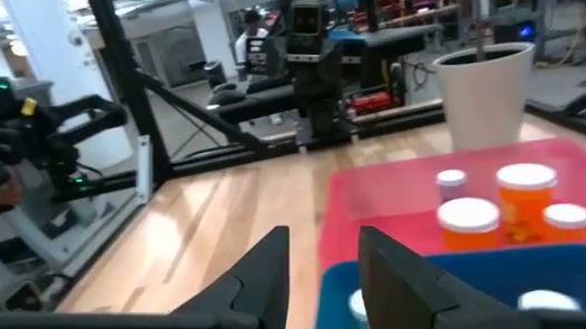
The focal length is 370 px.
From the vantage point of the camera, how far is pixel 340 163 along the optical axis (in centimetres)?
72.5

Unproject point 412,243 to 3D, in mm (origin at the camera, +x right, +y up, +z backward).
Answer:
(130, -86, -396)

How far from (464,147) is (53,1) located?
4.174 metres

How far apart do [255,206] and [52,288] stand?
12.26 inches

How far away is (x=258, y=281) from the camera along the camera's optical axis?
0.234 feet

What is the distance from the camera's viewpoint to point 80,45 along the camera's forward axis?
3.713m

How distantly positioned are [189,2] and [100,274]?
4.773 metres

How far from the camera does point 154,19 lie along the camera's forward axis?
4572mm

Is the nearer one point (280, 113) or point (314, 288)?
point (314, 288)

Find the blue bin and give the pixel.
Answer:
(502, 291)

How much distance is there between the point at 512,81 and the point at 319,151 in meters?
0.395

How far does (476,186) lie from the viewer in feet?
1.467

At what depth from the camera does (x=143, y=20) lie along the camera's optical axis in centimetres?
454.7

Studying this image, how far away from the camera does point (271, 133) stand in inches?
39.80

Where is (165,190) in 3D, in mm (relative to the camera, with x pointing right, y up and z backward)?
(-289, -59, -813)

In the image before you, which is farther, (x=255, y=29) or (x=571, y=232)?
(x=255, y=29)

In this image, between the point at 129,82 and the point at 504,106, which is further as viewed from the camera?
the point at 129,82

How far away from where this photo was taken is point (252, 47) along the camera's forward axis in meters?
0.578
